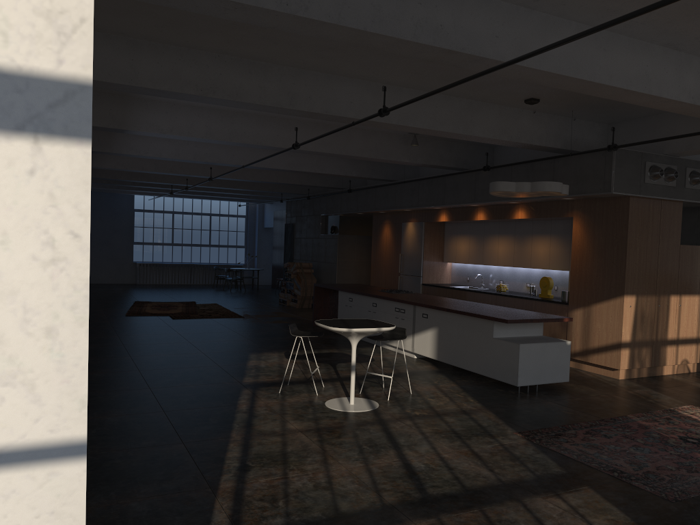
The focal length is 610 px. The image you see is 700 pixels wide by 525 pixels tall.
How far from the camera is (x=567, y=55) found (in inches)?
219

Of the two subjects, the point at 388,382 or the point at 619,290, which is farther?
the point at 619,290

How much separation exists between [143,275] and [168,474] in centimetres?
2110

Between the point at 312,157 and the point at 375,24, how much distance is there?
30.1 feet

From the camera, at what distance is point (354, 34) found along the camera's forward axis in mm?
4690

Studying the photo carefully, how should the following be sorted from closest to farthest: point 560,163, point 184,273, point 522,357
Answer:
1. point 522,357
2. point 560,163
3. point 184,273

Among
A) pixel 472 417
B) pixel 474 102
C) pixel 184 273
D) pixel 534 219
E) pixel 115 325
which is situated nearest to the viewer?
pixel 472 417

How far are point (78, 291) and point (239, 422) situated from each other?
17.1 ft

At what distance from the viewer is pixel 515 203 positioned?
10912mm

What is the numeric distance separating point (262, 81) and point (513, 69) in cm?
314

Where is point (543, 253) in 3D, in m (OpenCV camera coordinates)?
(3.08, -0.41, 11.14)

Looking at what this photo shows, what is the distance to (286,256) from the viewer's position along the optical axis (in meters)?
20.3

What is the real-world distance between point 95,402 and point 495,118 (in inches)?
253

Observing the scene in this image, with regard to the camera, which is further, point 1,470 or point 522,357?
point 522,357

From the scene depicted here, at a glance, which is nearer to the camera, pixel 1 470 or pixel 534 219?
pixel 1 470

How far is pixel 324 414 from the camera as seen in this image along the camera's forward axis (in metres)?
6.55

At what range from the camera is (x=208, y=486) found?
178 inches

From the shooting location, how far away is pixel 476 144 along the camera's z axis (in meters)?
12.2

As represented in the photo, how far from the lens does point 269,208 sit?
1005 inches

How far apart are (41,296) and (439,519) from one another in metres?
3.53

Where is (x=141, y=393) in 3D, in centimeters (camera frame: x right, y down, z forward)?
(-277, 139, 716)

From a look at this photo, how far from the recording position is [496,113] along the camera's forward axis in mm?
8794

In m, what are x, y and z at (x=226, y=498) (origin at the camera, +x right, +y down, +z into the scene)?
(-1.06, 1.59, 4.31)
